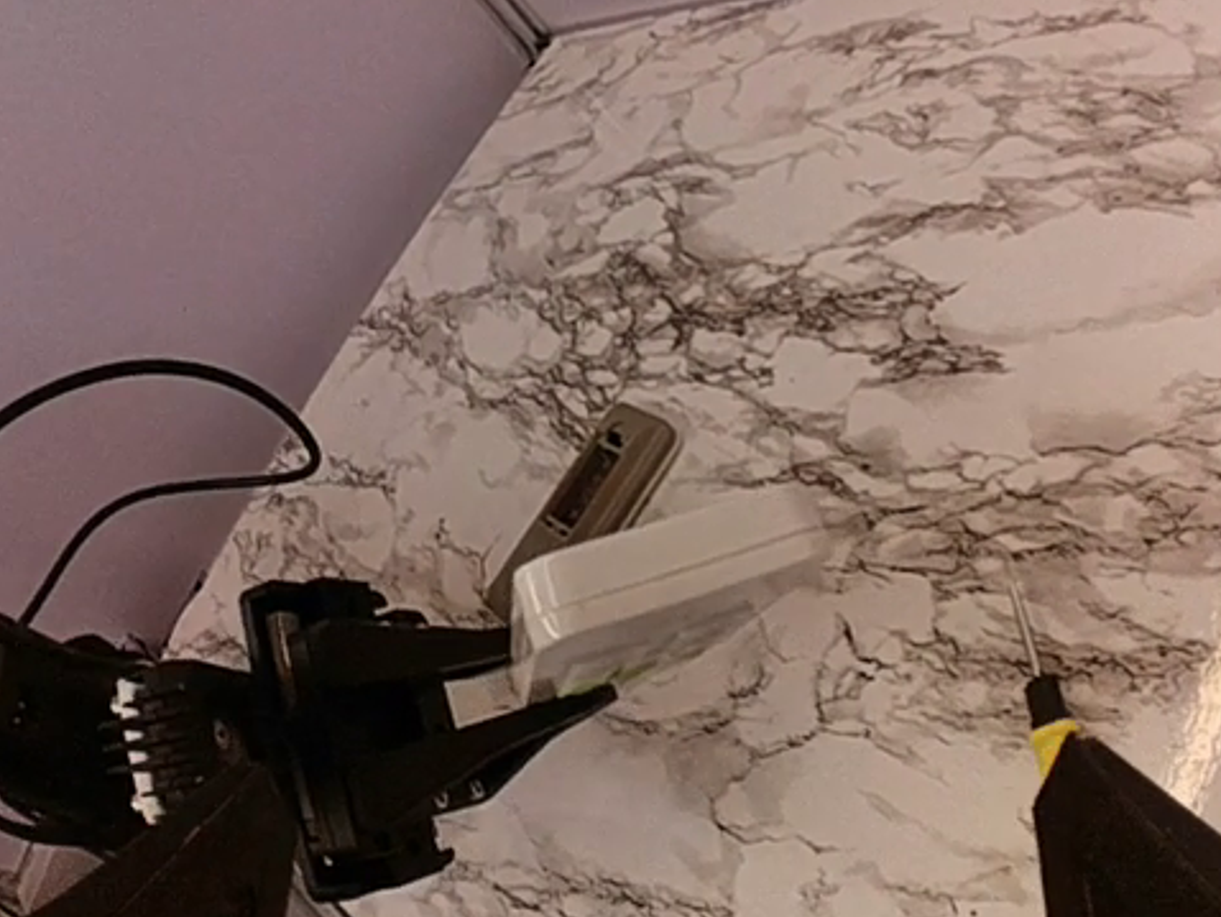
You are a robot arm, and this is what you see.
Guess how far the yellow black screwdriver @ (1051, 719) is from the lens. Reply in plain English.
Along the camera's viewing axis, the yellow black screwdriver @ (1051, 719) is 10.6 inches out.
